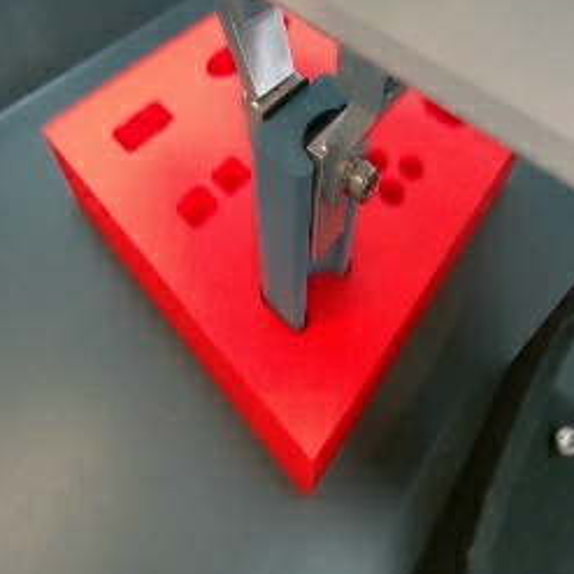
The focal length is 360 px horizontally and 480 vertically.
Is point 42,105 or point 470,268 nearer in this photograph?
point 470,268

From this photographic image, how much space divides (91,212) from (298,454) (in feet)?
0.604

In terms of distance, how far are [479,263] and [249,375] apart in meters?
0.171

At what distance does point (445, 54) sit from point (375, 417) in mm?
153

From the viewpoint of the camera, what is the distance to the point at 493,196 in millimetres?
236

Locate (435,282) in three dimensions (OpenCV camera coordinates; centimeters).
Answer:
(7.9, -0.2, 19.3)

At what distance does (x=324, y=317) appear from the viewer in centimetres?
16.2

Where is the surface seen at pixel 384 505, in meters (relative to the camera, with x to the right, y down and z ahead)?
(0.047, 0.078, 0.172)

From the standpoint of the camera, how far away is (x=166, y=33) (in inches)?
14.80

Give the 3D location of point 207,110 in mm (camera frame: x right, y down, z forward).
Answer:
(-51, -85, 231)

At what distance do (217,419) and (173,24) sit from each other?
1.109 feet

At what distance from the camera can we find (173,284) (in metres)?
0.170

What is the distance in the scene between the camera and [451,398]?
0.645 feet

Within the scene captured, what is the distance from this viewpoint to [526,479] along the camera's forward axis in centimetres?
17.4

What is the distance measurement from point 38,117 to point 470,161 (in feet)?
1.138

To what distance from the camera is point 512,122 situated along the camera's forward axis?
0.062 meters

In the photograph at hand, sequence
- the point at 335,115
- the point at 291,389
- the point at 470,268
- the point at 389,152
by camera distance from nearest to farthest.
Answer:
the point at 335,115, the point at 291,389, the point at 389,152, the point at 470,268

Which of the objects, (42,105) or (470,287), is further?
(42,105)

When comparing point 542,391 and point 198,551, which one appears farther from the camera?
point 198,551

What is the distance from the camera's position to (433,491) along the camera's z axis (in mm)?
176

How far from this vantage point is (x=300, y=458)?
14.5 cm

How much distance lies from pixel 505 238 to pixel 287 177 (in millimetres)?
200

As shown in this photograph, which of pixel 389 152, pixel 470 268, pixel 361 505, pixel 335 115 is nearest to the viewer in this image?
pixel 335 115
